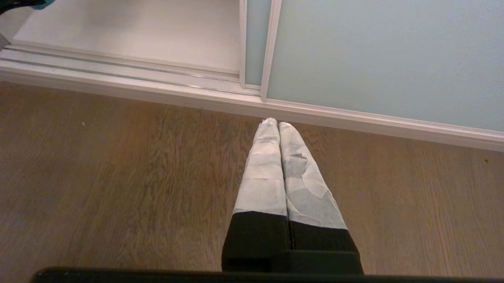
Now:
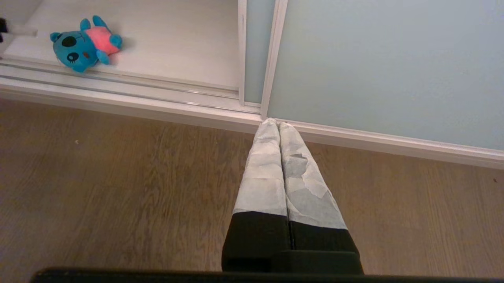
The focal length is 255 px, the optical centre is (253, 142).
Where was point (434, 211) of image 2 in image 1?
[427, 189]
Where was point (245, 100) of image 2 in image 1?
[246, 82]
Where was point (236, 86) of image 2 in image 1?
[237, 70]
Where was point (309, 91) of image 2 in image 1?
[307, 70]
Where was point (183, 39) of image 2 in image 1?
[186, 26]
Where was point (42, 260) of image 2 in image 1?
[52, 233]
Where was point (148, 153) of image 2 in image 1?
[152, 134]
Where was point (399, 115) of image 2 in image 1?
[393, 93]
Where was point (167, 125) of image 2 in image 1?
[170, 108]
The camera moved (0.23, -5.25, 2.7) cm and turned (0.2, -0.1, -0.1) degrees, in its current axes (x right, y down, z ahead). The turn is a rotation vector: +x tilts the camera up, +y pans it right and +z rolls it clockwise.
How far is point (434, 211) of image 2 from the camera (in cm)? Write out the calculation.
Same point in image 1: (427, 189)
Lens distortion: small
Corrected for the turn = (427, 189) rotated by (-0.2, 0.1, 0.1) degrees = (428, 190)
Disparity in y = 190 - 211 = -21 px
Pixels from centre = 190 - 142 = 48 px
Depth = (focal length · move down - pixels from centre · move ahead) / disparity = (255 · (-5.25) - 48 · 2.7) / (-21) = (-1338.75 - 129.6) / (-21) = -1468.35 / (-21) = 69.9 cm
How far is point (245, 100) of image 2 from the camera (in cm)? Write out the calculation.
Same point in image 1: (246, 82)
Lens distortion: small
Corrected for the turn = (246, 82) rotated by (-0.2, 0.1, 0.1) degrees = (247, 83)
Disparity in y = 83 - 100 = -17 px
Pixels from centre = 83 - 142 = -59 px
Depth = (focal length · move down - pixels from centre · move ahead) / disparity = (255 · (-5.25) - (-59) · 2.7) / (-17) = (-1338.75 - (-159.3)) / (-17) = -1179.45 / (-17) = 69.4 cm
